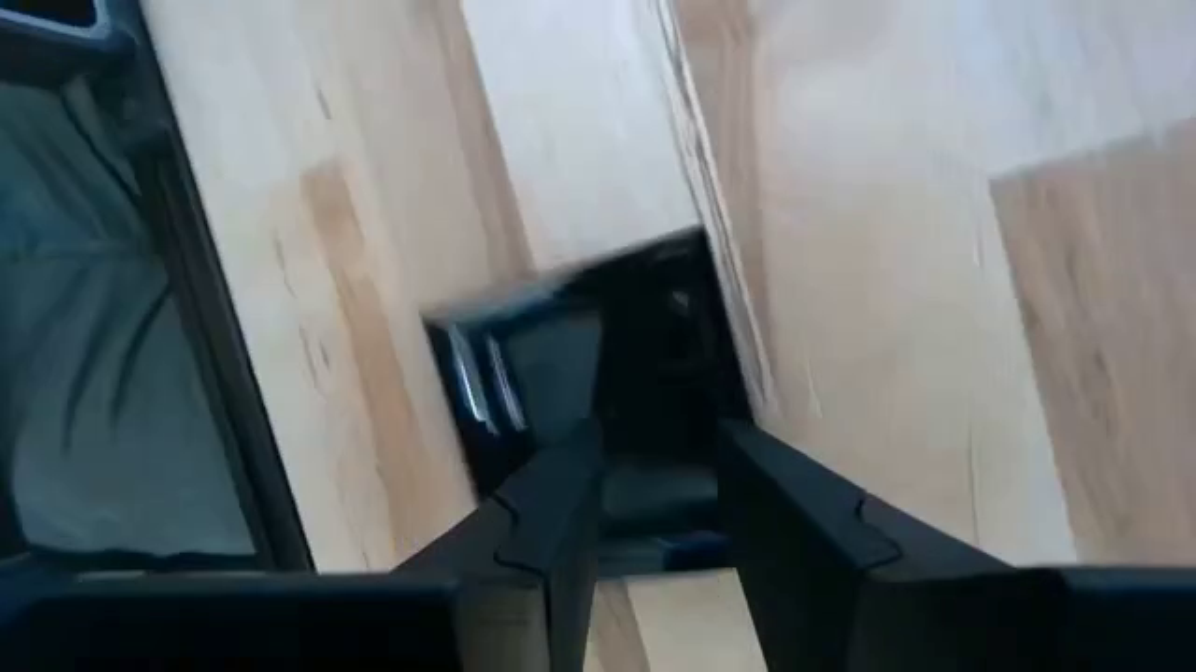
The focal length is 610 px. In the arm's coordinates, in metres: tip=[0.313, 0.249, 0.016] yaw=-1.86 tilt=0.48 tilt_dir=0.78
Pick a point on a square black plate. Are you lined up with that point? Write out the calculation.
Square black plate: at (617, 364)
Going straight down, the gripper lands at: (698, 414)
Offset right in the picture: about -0.017 m
Offset up in the picture: about 0.009 m
Picture right, in the arm's axes = (cos(yaw), sin(yaw)) = (cos(-1.86), sin(-1.86)) = (-0.285, -0.958)
Picture up, in the arm's axes = (-sin(yaw), cos(yaw)) = (0.958, -0.285)
Move = offset right * picture right + offset up * picture up = -0.017 * (-0.285, -0.958) + 0.009 * (0.958, -0.285) = (0.013, 0.014) m
Target = tip + move = (0.313, 0.249) + (0.013, 0.014) = (0.326, 0.263) m
Distance to move = sqrt(0.013^2 + 0.014^2) = 0.019 m
Lined up (within 0.02 m)? 0.019 < 0.02, so yes
